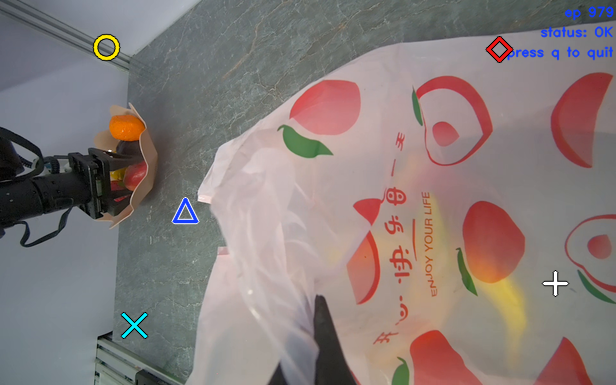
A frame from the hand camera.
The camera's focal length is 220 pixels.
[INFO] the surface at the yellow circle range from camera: 60.3 centimeters.
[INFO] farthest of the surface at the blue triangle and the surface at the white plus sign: The surface at the blue triangle.
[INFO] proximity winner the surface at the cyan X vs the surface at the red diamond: The surface at the red diamond.
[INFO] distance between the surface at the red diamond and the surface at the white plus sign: 18.9 centimeters.
